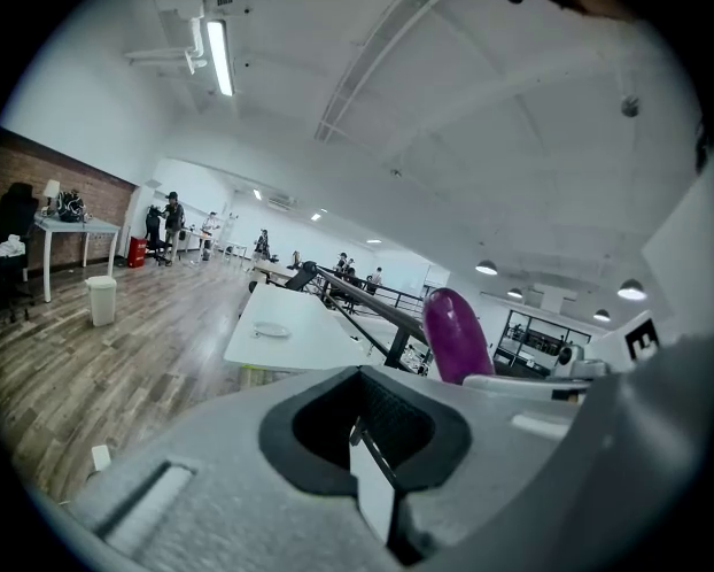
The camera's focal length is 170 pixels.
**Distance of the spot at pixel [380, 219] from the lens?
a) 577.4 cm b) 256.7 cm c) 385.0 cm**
c

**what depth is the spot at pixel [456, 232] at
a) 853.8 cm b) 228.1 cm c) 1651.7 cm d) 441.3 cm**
d

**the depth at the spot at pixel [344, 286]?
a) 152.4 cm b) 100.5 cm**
a

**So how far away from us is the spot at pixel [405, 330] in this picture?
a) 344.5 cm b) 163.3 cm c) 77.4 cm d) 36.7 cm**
c

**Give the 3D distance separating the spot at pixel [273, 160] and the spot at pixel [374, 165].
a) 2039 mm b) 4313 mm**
a

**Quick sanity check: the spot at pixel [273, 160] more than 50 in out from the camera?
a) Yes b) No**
a

